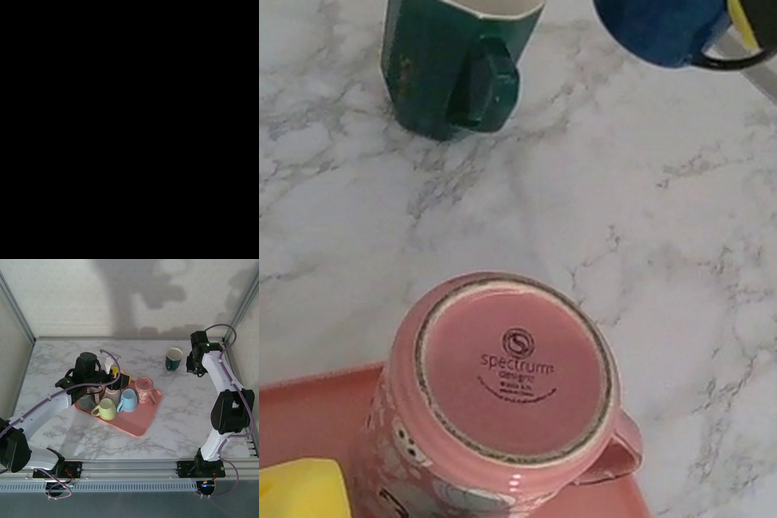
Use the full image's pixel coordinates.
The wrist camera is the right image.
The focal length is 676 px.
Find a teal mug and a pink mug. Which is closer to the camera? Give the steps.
Teal mug: at (444, 35), depth ≈ 36.1 cm
Pink mug: at (502, 405), depth ≈ 23.3 cm
Comparison: 23.3 < 36.1
Closer to the camera: pink mug
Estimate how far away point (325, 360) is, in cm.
33.8
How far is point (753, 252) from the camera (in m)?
0.507
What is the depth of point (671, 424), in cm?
39.7
